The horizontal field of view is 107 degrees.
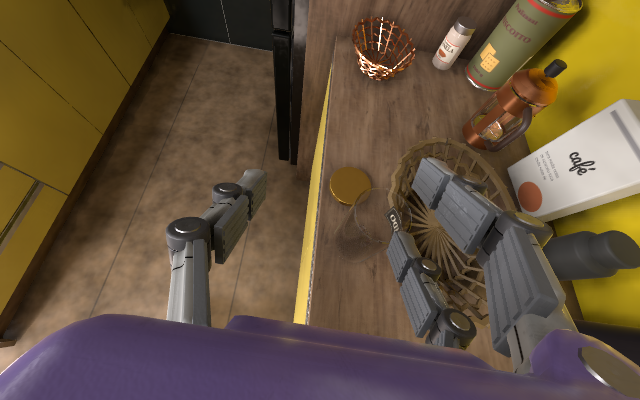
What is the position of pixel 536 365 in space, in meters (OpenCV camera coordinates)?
(0.035, 0.027, 0.039)

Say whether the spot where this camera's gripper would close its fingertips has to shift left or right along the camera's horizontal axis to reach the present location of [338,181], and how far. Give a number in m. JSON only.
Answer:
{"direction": "right", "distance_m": 0.027}

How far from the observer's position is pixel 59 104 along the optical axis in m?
1.041

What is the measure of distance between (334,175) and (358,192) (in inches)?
2.28

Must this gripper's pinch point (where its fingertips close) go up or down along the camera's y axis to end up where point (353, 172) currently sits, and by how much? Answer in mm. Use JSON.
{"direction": "up", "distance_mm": 60}

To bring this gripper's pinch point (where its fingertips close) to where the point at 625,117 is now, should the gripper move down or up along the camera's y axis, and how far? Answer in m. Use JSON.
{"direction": "up", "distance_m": 0.127}

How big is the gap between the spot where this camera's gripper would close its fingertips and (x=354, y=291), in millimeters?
301

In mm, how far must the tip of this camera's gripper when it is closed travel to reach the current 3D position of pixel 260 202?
46

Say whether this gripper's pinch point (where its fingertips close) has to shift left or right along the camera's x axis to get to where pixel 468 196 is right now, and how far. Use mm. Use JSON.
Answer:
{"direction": "right", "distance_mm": 51}

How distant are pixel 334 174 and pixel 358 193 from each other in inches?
2.38

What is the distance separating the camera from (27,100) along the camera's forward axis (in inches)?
36.32

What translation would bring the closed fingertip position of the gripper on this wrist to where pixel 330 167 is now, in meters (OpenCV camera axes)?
(0.012, -0.072, 0.347)

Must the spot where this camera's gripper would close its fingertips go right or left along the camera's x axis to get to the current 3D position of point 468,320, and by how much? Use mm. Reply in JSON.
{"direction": "right", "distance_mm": 58}

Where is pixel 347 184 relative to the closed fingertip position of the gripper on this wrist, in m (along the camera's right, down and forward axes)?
(0.045, -0.035, 0.322)

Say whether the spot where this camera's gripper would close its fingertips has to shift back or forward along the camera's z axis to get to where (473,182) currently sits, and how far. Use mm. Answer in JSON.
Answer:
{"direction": "back", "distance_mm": 36}

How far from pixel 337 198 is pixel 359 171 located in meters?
0.078

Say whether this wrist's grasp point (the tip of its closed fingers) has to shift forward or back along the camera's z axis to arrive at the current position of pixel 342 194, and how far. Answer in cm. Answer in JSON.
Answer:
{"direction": "forward", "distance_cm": 31.2}

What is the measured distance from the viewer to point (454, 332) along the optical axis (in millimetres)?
102

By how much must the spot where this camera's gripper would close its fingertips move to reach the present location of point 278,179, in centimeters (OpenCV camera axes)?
(-26.2, -13.0, 131.0)

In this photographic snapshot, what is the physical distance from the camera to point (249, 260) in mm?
1251
